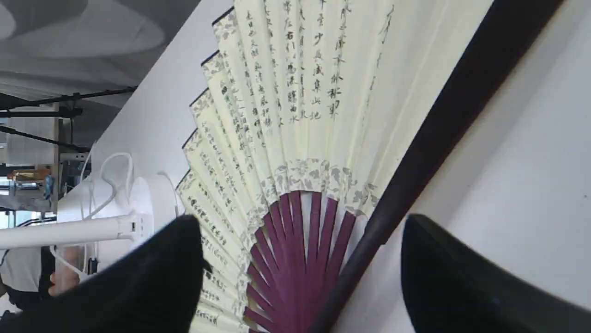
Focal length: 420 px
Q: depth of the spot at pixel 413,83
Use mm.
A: 217 millimeters
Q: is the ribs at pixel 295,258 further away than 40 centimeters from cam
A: Nope
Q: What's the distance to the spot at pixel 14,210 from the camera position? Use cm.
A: 302.4 centimeters
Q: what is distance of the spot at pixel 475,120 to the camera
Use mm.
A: 192 millimeters
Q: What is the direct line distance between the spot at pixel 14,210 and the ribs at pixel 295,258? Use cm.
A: 343.7 centimeters
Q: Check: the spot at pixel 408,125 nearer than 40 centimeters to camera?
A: Yep
